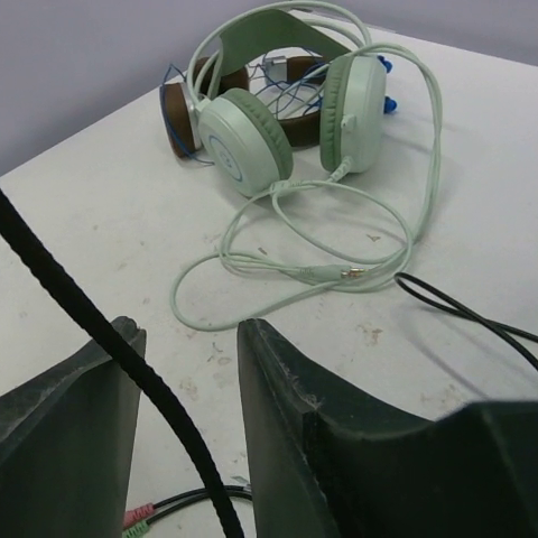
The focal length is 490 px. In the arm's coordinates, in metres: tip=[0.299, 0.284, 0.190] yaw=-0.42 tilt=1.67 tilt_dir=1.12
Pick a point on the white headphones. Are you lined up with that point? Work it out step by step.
White headphones: at (237, 126)
Going straight down, the gripper lands at: (284, 527)
Offset right in the image ~ 0.011 m (as if seen from straight overhead; perspective puts the point's pixel left of the landing spot)
Offset up in the image ~ 0.283 m
Image right, in the arm's axes = (cos(yaw), sin(yaw)) = (cos(-0.42), sin(-0.42)) = (0.913, -0.408)
Image up, in the arm's axes = (-sin(yaw), cos(yaw)) = (0.408, 0.913)
Move = offset right * image right + offset up * image up = 0.011 * (0.913, -0.408) + 0.283 * (0.408, 0.913) = (0.126, 0.254) m
Target = tip + move = (0.299, 0.284) + (0.126, 0.254) = (0.425, 0.538) m
Distance to move = sqrt(0.126**2 + 0.254**2) = 0.284 m
Lined up (within 0.02 m)? 0.284 >= 0.02, so no
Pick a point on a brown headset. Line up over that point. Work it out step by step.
Brown headset: at (299, 128)
Going straight down, the gripper lands at: (284, 527)
Offset right in the image ~ 0.068 m
Offset up in the image ~ 0.359 m
Image right, in the arm's axes = (cos(yaw), sin(yaw)) = (cos(-0.42), sin(-0.42)) = (0.913, -0.408)
Image up, in the arm's axes = (-sin(yaw), cos(yaw)) = (0.408, 0.913)
Move = offset right * image right + offset up * image up = 0.068 * (0.913, -0.408) + 0.359 * (0.408, 0.913) = (0.209, 0.300) m
Target = tip + move = (0.299, 0.284) + (0.209, 0.300) = (0.508, 0.584) m
Distance to move = sqrt(0.209**2 + 0.300**2) = 0.366 m
Lined up to begin with (within 0.02 m)? 0.366 >= 0.02, so no
